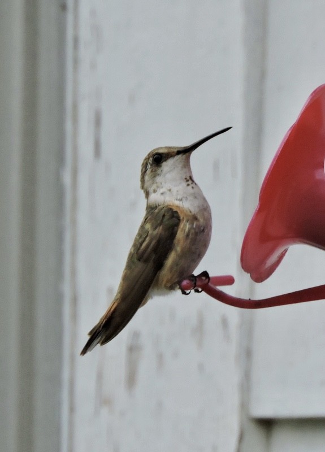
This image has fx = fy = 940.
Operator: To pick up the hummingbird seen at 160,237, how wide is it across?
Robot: 2.2 cm
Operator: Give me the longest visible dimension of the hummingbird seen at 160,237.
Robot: 8.4 cm
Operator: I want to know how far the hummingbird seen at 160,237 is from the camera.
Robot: 29.7 cm
